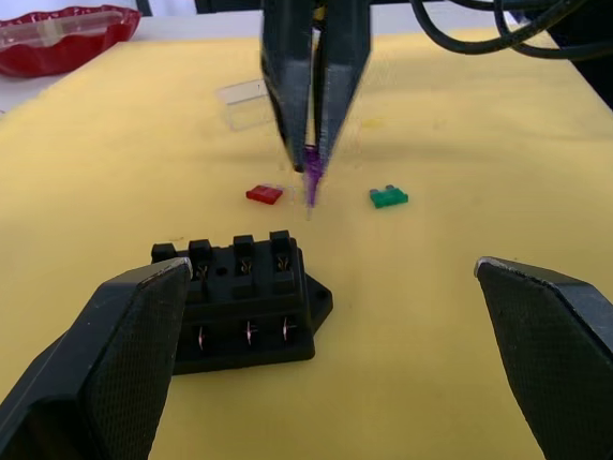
Q: Where along the depth axis is the red fuse at [264, 195], counting from the camera?
A: 242 millimeters
Q: Which is closer to where the photo was taken from, pixel [334, 297] or pixel [99, 309]?
A: pixel [99, 309]
Q: At what distance from the camera does pixel [400, 459] appear?
A: 124 millimeters
Q: I'd like the distance from the camera to pixel [543, 415].
A: 77 millimeters
